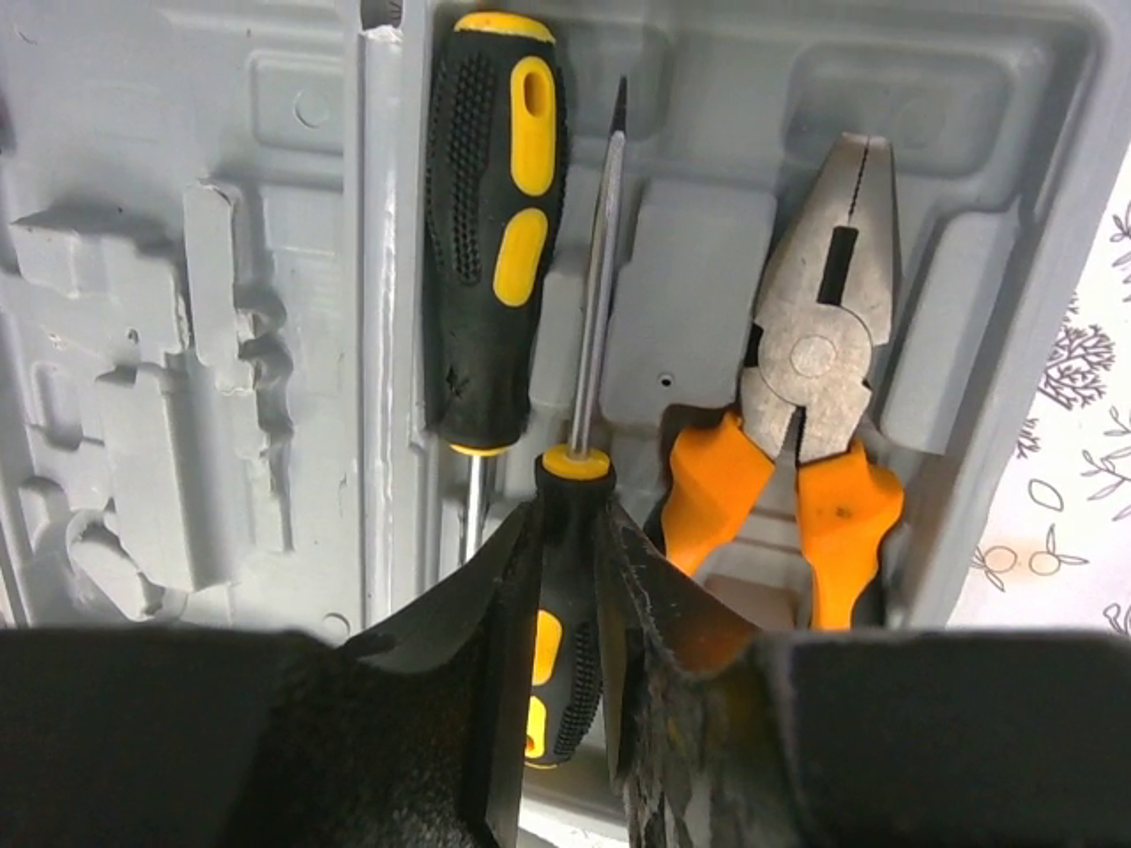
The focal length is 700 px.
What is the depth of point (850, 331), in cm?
12.0
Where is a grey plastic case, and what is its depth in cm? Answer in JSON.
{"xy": [221, 458], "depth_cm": 18.0}
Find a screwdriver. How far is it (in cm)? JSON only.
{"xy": [497, 115], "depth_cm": 11.6}
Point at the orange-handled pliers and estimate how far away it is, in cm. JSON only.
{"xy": [822, 317], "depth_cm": 12.1}
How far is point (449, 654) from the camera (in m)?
0.07
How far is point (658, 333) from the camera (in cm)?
13.3
